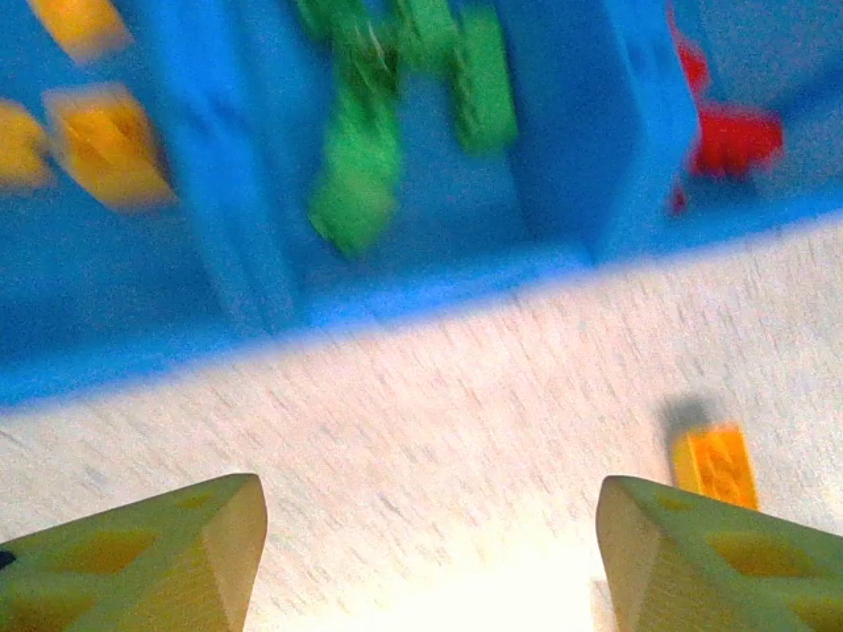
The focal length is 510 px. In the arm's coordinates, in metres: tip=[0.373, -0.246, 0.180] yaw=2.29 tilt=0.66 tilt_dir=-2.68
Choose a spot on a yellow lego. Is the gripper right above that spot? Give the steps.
Yellow lego: pixel (107, 148)
Spot straight below the gripper: (363, 438)
Gap right in the picture ~ -0.116 m
Gap up in the picture ~ 0.124 m
Picture right, in the arm's axes = (cos(yaw), sin(yaw)) = (cos(2.29), sin(2.29)) = (-0.659, 0.752)
Picture up, in the arm's axes = (-sin(yaw), cos(yaw)) = (-0.752, -0.659)
Move = gap right * picture right + gap up * picture up = -0.116 * (-0.659, 0.752) + 0.124 * (-0.752, -0.659) = (-0.017, -0.169) m
New position = tip + move = (0.373, -0.246) + (-0.017, -0.169) = (0.356, -0.415) m
Distance to move = sqrt((-0.017)**2 + (-0.169)**2) = 0.170 m
Lined up (within 0.02 m)? 0.170 >= 0.02, so no
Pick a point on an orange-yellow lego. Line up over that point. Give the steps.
Orange-yellow lego: pixel (713, 468)
Spot straight below the gripper: (363, 438)
Gap right in the picture ~ 0.177 m
Gap up in the picture ~ -0.015 m
Picture right, in the arm's axes = (cos(yaw), sin(yaw)) = (cos(2.29), sin(2.29)) = (-0.659, 0.752)
Picture up, in the arm's axes = (-sin(yaw), cos(yaw)) = (-0.752, -0.659)
Move = gap right * picture right + gap up * picture up = 0.177 * (-0.659, 0.752) + (-0.015) * (-0.752, -0.659) = (-0.105, 0.143) m
New position = tip + move = (0.373, -0.246) + (-0.105, 0.143) = (0.268, -0.103) m
Distance to move = sqrt((-0.105)**2 + 0.143**2) = 0.177 m
Lined up to begin with (within 0.02 m)? 0.177 >= 0.02, so no
